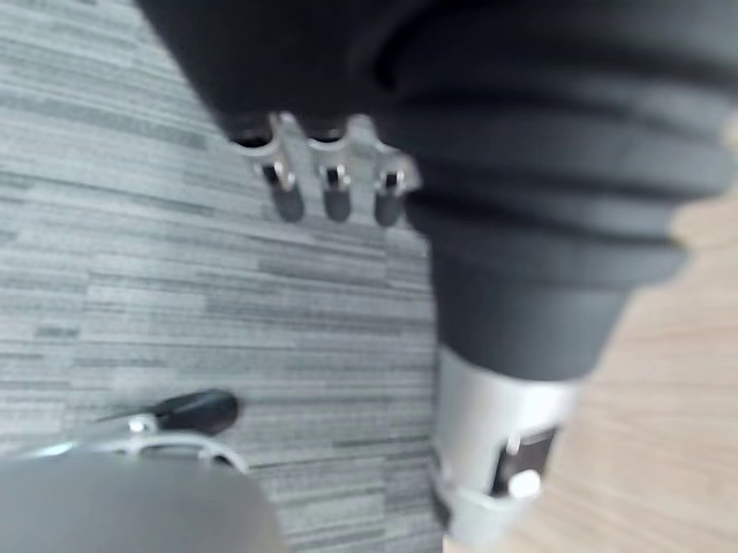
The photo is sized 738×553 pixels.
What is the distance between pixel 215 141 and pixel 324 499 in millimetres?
639

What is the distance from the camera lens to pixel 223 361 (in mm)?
552

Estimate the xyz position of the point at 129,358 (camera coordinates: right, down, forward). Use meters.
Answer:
(-0.355, 0.107, 0.502)

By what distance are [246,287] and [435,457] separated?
0.567m

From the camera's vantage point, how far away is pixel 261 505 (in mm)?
181

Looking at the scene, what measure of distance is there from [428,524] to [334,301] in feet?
1.466

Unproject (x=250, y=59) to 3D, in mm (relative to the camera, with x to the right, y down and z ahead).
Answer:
(-21, -38, 59)

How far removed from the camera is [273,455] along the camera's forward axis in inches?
21.88

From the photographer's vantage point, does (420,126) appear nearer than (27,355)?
Yes

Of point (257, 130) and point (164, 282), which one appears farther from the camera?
point (164, 282)

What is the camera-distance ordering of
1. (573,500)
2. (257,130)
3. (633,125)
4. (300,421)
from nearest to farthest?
1. (633,125)
2. (257,130)
3. (573,500)
4. (300,421)

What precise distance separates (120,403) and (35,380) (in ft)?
0.339

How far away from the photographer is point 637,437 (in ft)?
1.196

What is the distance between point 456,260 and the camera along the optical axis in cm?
5.7

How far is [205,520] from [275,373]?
17.61 inches

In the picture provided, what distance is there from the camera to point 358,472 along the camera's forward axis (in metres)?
0.606

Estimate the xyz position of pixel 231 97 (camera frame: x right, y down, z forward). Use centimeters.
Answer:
(-3.0, -3.8, 7.1)

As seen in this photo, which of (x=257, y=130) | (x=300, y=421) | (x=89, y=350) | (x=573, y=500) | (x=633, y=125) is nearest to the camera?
(x=633, y=125)

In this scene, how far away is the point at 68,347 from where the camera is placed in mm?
474

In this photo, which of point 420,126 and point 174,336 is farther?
point 174,336

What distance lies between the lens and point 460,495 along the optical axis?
0.068 meters

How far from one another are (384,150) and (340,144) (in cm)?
1.7

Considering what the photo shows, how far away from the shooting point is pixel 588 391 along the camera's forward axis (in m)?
0.417
